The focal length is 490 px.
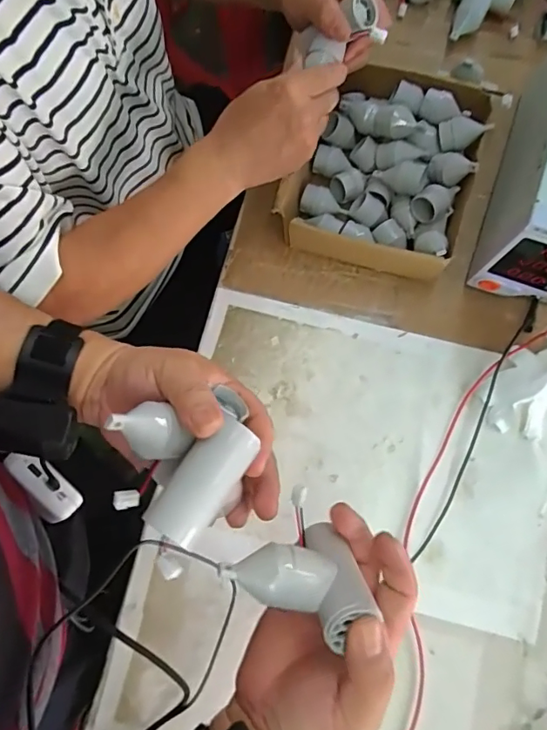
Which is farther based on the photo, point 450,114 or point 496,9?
point 496,9

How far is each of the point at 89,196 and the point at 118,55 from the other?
0.449 ft

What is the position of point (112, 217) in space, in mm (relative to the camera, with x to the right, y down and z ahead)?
(-154, -141, 470)

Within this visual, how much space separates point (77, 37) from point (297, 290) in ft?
1.029

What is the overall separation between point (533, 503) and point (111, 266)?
1.639 feet

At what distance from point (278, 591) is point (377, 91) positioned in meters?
0.545

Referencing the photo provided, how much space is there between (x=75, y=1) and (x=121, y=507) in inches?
16.00

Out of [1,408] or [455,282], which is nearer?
[1,408]

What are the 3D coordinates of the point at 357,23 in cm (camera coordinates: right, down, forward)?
(7.6, -30.9, 44.4)

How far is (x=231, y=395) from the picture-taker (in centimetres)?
33.9

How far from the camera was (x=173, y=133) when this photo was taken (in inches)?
23.59

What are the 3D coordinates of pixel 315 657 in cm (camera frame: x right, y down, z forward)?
(2.6, 18.3, 30.7)

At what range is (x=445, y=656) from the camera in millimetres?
497

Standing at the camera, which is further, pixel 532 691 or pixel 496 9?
pixel 496 9

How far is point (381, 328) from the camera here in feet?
1.845

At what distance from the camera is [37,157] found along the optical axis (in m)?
0.439

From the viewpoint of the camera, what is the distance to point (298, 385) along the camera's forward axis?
0.550 metres

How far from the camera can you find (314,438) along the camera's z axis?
54.0 centimetres

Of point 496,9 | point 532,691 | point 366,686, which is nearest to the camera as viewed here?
point 366,686

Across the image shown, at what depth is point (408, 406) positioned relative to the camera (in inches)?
21.41

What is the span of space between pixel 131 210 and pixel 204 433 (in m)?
0.283

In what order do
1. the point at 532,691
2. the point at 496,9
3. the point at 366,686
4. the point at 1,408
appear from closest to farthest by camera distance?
the point at 366,686 → the point at 1,408 → the point at 532,691 → the point at 496,9

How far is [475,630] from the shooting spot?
50.3cm
